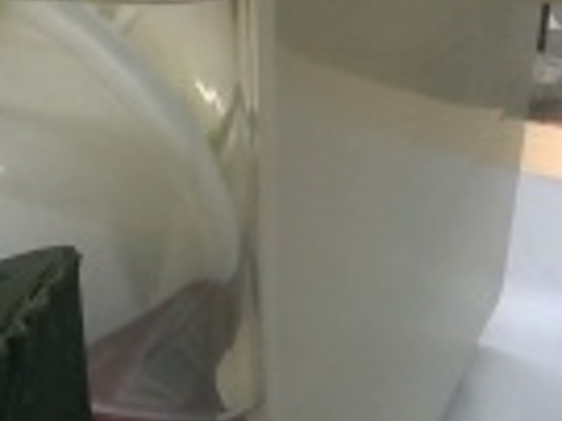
i need the depth for the spot at (147, 56)
Estimated at 11.5 centimeters.

i need the depth for the spot at (322, 414)
Estimated at 13.9 centimeters.

i need the depth for the spot at (81, 172)
Estimated at 10.1 centimeters.

i need the depth for the spot at (2, 402)
Estimated at 7.6 centimeters.

i need the depth for the spot at (6, 381)
Estimated at 7.7 centimeters.

i need the depth for the spot at (330, 252)
Estimated at 12.4 centimeters.

